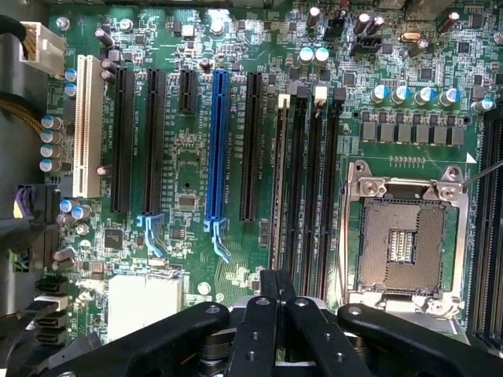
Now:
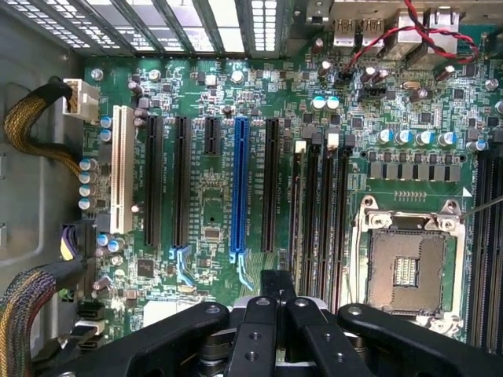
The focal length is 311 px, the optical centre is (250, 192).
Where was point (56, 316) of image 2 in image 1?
[13, 289]
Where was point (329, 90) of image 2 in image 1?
[319, 43]
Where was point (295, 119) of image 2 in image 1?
[280, 75]
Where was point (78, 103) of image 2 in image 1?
[37, 49]
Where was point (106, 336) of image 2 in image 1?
[70, 314]
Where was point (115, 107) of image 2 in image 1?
[79, 56]
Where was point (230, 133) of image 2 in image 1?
[209, 90]
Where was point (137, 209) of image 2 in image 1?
[103, 171]
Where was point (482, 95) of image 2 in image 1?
[490, 49]
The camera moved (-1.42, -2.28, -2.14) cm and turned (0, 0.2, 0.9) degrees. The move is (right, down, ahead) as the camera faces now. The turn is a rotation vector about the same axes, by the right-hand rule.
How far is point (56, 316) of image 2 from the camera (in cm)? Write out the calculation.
In image 1: (13, 289)
Lens distortion: small
Without the rotation = (13, 289) rotated by (0, -0.2, -0.9) degrees = (13, 293)
Shift in x = 13 - 56 = -43 px
Pixels from centre = 13 - 250 = -237 px
Depth = (focal length × move right - pixels from centre × move ahead) / shift = (311 × (-1.42) - (-237) × (-2.14)) / (-43) = (-441.62 - 507.18) / (-43) = -948.8 / (-43) = 22.1 cm
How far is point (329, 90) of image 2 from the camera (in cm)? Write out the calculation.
In image 1: (319, 43)
Lens distortion: small
Without the rotation = (319, 43) rotated by (0, -0.2, -0.9) degrees = (316, 42)
Shift in y = 42 - 90 = -48 px
Pixels from centre = 42 - 192 = -150 px
Depth = (focal length × move down - pixels from centre × move ahead) / shift = (311 × (-2.28) - (-150) × (-2.14)) / (-48) = (-709.08 - 321) / (-48) = -1030.08 / (-48) = 21.5 cm
